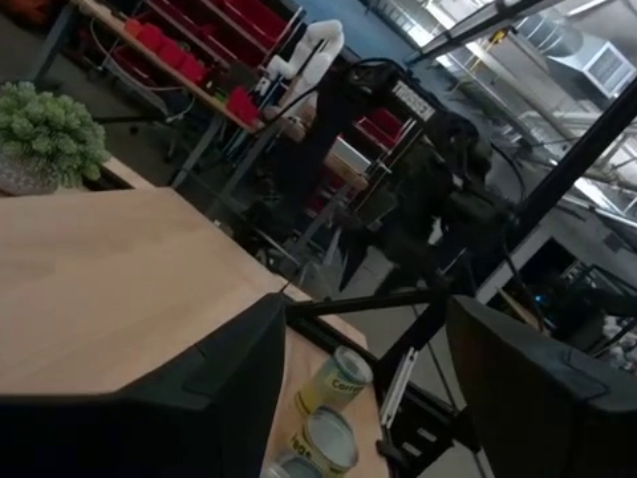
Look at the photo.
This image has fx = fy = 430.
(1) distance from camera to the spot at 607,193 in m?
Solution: 4.28 m
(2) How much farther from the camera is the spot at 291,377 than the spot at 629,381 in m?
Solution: 0.61 m
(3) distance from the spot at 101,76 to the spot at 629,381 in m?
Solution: 4.28 m
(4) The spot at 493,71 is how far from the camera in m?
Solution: 4.06 m
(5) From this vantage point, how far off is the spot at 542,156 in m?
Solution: 4.21 m
